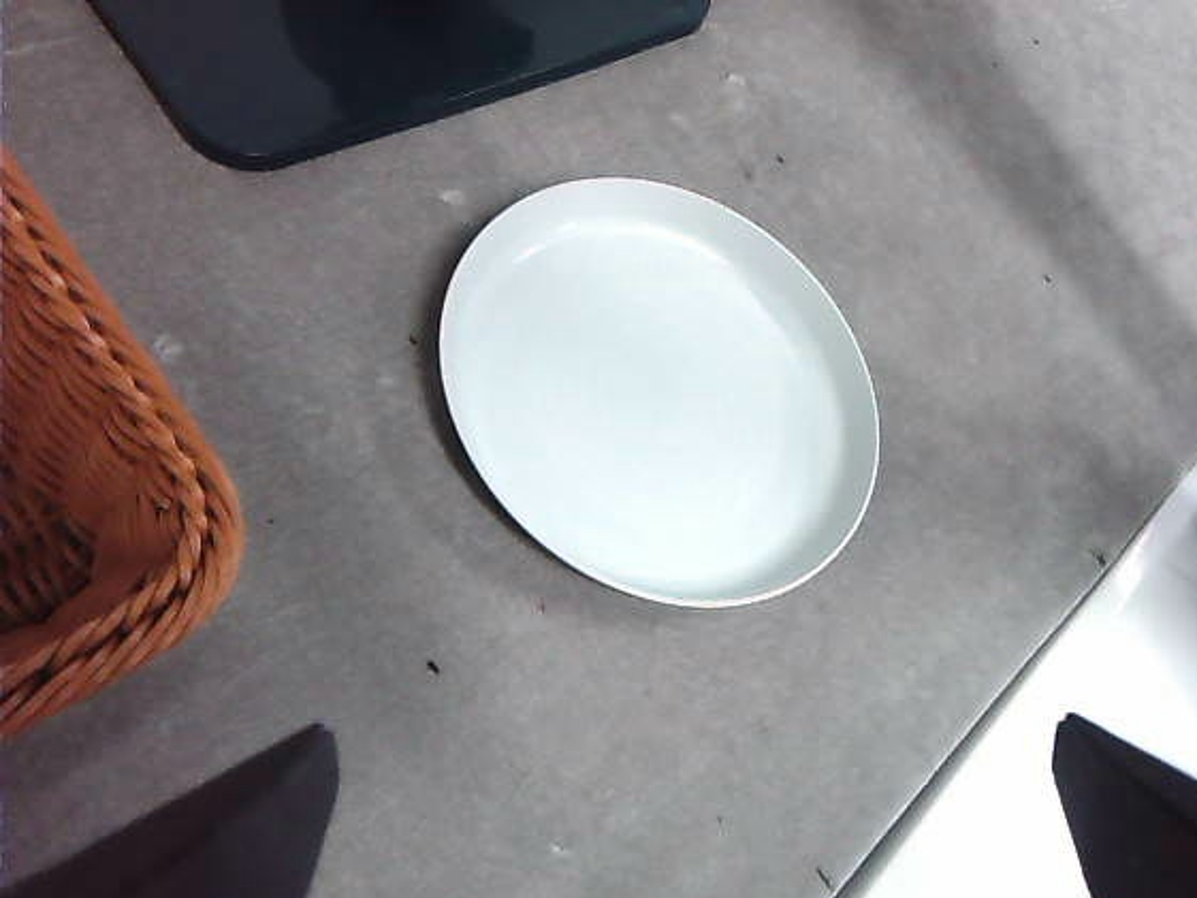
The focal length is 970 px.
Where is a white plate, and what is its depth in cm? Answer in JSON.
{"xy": [656, 382], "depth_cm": 39.7}
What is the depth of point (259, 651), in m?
0.30
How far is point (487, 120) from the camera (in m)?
0.41
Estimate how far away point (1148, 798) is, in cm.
9.8
